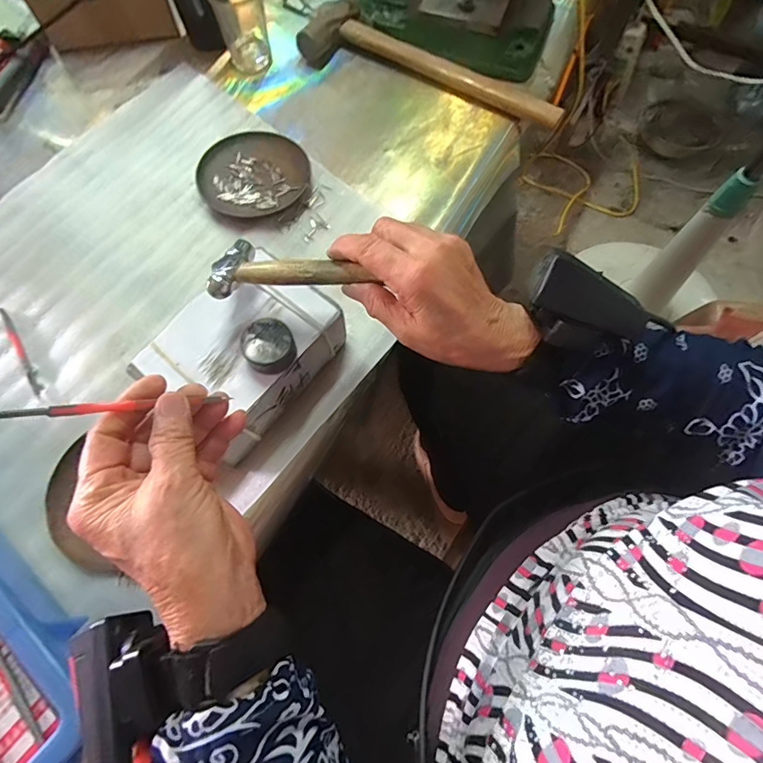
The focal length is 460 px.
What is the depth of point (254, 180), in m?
0.476
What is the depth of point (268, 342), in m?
0.328
